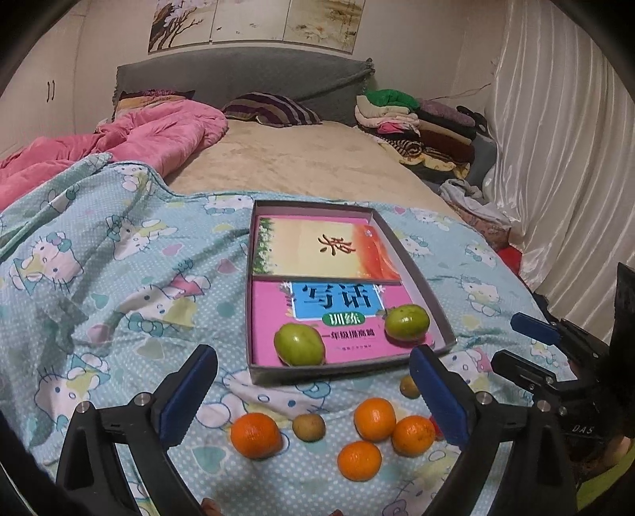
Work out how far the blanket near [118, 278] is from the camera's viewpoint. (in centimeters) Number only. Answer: 24.9
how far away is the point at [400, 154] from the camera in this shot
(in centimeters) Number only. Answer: 138.0
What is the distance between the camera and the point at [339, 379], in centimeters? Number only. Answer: 21.7
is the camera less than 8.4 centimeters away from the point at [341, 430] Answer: Nope
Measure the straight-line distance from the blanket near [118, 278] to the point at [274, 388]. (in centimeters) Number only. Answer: 25.2
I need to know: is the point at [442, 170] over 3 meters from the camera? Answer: Nope
